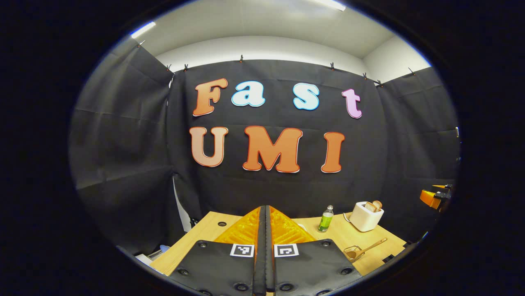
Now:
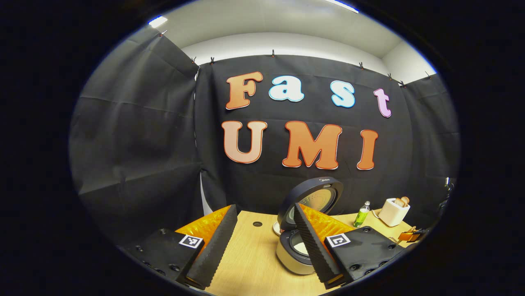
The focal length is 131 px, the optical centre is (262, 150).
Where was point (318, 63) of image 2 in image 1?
[284, 67]
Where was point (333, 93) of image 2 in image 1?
[295, 97]
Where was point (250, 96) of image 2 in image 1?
[215, 103]
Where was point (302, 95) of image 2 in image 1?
[263, 100]
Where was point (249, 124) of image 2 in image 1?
[212, 130]
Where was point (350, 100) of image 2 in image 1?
[313, 102]
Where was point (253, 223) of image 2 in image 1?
[218, 223]
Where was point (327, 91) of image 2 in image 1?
[290, 94]
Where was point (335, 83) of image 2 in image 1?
[299, 86]
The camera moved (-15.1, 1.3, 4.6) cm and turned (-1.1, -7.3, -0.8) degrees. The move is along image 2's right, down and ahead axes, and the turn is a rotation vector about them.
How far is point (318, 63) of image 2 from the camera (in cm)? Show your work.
Match in image 1: (284, 67)
Lens distortion: too large to triangulate
Estimated depth: about 73.9 cm
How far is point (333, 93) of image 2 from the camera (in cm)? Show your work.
Match in image 1: (295, 97)
Lens distortion: too large to triangulate
Estimated depth: about 73.9 cm
